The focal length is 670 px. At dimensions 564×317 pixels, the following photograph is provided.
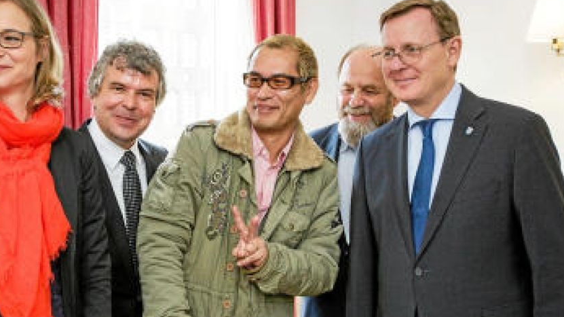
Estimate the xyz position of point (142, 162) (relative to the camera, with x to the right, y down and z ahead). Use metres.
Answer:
(-0.43, 0.01, 2.04)

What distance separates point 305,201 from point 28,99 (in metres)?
0.72

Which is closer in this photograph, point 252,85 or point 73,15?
point 252,85

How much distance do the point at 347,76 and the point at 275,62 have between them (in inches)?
25.1

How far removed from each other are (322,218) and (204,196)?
31 centimetres

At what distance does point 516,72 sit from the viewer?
3.74m

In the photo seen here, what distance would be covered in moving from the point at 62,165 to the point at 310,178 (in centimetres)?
63

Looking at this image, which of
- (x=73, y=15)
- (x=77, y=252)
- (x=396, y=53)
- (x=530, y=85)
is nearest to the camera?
(x=77, y=252)

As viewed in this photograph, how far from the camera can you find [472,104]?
1.68m

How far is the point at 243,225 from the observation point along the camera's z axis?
1575 millimetres

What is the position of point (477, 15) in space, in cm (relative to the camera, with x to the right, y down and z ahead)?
(111, -81, 391)

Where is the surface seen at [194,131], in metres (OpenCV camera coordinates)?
(-0.23, -0.07, 1.72)

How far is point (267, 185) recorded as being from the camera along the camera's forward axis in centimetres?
174

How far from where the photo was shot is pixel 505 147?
1595 mm

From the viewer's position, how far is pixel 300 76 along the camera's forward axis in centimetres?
178

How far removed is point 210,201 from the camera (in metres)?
1.64

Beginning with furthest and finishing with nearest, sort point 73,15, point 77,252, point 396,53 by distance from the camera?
point 73,15 > point 396,53 > point 77,252

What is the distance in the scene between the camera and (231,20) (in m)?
3.80

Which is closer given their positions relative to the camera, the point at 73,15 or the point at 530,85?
the point at 73,15

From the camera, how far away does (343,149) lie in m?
2.18

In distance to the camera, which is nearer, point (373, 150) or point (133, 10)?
point (373, 150)

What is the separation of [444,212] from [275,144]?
0.47 m

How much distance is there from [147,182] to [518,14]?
102 inches
